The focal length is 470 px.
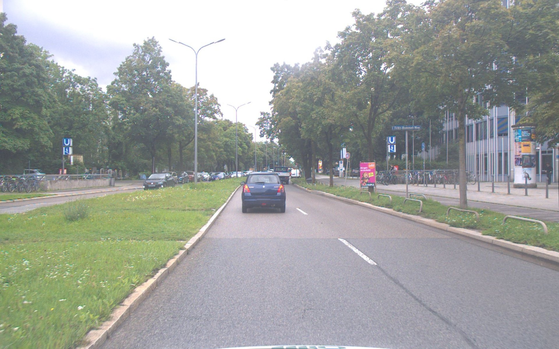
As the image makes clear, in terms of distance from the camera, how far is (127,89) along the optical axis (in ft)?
192

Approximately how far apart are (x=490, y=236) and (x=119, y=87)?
2261 inches

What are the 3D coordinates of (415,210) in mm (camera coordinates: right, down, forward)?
(4569, 1305, 16298)

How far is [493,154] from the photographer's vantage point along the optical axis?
50077 mm

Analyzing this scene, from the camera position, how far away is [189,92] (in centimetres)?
7207

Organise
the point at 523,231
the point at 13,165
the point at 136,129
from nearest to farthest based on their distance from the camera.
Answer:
the point at 523,231, the point at 13,165, the point at 136,129

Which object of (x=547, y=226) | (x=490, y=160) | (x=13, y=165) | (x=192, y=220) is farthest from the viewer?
(x=490, y=160)

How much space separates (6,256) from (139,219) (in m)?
6.06

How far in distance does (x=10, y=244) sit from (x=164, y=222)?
12.9ft

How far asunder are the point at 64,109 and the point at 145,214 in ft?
153

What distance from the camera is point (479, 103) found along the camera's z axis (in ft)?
55.1

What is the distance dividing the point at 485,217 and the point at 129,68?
54.1 metres

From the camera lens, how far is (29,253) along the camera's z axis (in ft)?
24.5

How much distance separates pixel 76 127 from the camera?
61184 millimetres

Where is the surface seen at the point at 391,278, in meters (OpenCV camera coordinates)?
(1.61, 1.52, 7.03)

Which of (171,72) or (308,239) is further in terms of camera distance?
(171,72)

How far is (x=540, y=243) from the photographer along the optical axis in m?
9.25

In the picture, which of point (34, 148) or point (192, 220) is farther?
point (34, 148)

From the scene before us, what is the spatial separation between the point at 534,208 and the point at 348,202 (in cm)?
998

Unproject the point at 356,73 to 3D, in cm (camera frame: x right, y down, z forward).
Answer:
(429, -555, 2788)

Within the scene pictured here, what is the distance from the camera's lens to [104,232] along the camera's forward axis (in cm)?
1097

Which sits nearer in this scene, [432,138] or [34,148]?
[34,148]

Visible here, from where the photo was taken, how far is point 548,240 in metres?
9.13
